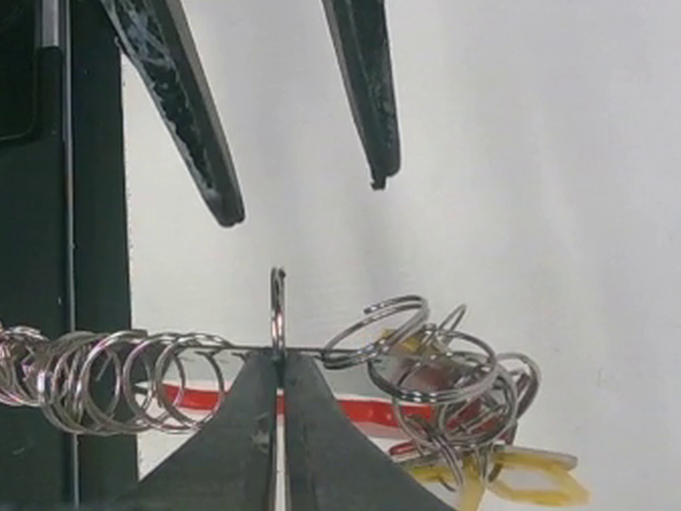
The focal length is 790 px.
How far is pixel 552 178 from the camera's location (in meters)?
0.421

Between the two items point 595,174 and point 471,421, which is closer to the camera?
point 471,421

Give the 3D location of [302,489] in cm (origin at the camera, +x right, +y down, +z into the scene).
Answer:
(-0.4, 2.6, 8.6)

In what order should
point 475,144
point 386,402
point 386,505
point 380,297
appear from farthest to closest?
point 475,144
point 380,297
point 386,402
point 386,505

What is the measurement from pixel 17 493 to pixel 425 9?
345 millimetres

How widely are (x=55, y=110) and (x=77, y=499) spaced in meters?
0.220

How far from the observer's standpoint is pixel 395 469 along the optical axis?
0.300ft

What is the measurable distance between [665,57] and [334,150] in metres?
0.188

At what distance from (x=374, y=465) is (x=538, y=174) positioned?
0.351m

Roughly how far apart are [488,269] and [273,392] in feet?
0.961

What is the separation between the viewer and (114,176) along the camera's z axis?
43.6cm

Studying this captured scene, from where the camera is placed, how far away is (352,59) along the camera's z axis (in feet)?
0.417

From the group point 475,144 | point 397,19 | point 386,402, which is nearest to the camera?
point 386,402

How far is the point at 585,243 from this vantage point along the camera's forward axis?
407mm

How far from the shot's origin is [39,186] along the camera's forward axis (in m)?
0.429

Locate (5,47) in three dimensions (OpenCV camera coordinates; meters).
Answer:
(-0.200, -0.124, 0.461)

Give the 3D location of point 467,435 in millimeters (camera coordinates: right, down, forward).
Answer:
(27, 38, 166)

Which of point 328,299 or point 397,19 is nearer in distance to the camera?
point 328,299

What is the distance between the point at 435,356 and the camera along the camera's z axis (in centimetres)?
15.7

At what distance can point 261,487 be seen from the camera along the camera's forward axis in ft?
0.286

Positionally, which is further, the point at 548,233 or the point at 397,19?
the point at 397,19

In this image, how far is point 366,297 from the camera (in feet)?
1.314

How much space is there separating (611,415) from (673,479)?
0.126ft
